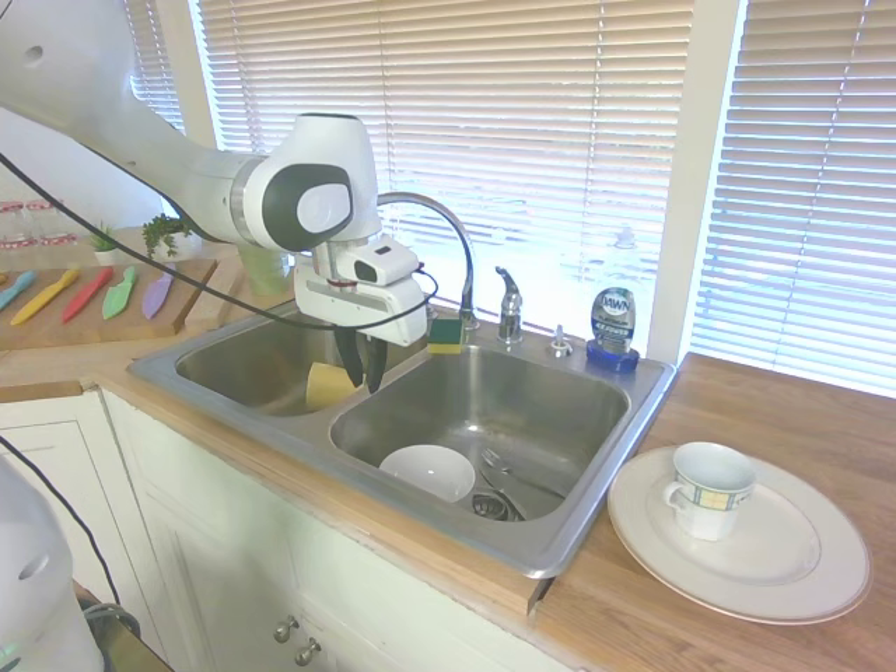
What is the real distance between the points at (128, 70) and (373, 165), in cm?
27.3
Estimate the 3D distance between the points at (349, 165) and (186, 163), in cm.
15.9
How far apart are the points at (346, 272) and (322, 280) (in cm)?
7.9
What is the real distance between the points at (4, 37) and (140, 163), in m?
0.18
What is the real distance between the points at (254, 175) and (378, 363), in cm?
28.0
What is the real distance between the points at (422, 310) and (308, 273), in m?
0.17
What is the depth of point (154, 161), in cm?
51.4
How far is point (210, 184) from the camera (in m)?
0.55
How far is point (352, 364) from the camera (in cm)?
75.1
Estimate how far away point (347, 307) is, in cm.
68.4
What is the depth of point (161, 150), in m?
0.52
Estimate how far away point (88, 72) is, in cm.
34.9
